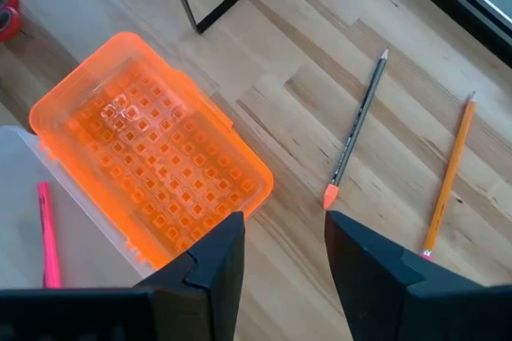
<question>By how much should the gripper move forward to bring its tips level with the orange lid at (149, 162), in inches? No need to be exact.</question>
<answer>8 in from the fingertips.</answer>
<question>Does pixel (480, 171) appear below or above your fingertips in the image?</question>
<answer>Pixel (480, 171) appears above the fingertips in the image.</answer>
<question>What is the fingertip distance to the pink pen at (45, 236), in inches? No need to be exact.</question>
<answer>That's about 11 in.</answer>
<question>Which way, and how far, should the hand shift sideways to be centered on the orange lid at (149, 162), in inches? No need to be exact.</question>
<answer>Roughly 5 in to the left for the orange lid at (149, 162).</answer>
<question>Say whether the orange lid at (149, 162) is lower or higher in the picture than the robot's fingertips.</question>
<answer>In the picture, the orange lid at (149, 162) appears higher than the robot's fingertips.</answer>
